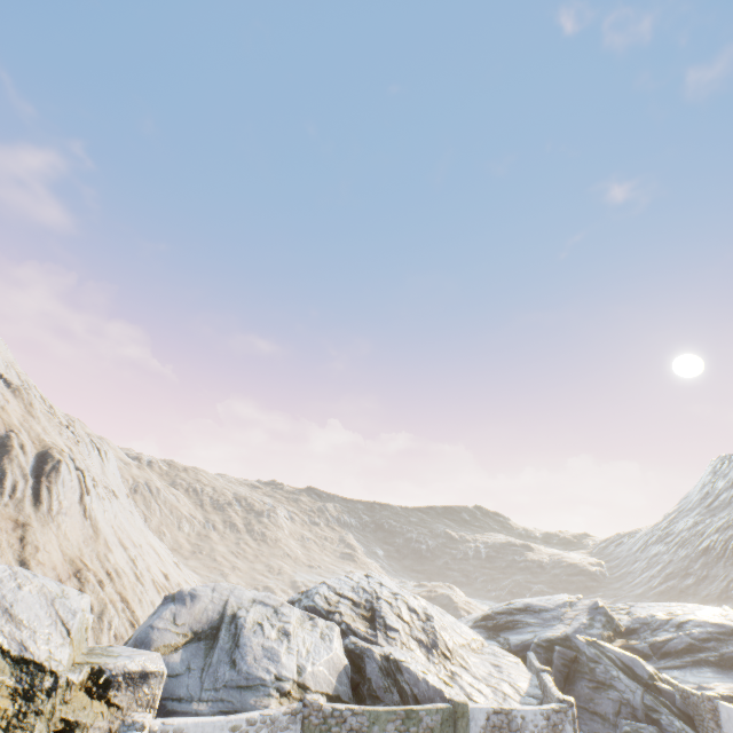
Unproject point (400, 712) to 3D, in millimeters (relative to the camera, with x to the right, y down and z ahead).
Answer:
(1333, 13670, 14461)

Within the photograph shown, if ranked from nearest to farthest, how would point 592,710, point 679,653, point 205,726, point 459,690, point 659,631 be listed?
point 205,726 → point 459,690 → point 592,710 → point 679,653 → point 659,631

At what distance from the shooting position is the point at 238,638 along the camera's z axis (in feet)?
53.2

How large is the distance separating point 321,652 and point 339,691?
1.71 m

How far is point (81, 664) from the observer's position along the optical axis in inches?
456

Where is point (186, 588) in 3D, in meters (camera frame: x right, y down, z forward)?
(-9.31, 11.43, 18.91)

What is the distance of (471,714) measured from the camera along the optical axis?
1531 centimetres

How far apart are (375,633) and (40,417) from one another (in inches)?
1690

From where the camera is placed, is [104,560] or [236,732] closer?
[236,732]

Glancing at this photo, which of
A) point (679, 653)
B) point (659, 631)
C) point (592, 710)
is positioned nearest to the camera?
point (592, 710)

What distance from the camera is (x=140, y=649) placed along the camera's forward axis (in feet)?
45.5

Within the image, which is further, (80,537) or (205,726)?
(80,537)

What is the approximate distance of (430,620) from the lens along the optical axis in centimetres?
2541

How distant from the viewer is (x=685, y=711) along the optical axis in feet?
72.9

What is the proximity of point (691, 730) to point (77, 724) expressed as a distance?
31.0 m

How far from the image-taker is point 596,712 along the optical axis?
73.8 feet

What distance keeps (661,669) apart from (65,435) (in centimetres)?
6098

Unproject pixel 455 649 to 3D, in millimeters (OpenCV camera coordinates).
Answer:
(5782, 18466, 23875)

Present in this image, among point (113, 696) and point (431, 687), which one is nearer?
point (113, 696)

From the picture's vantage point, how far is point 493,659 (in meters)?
25.5

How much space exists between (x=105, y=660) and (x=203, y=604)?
6566 mm

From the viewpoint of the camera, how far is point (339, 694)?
16.4m

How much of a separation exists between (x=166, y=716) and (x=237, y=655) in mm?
2983
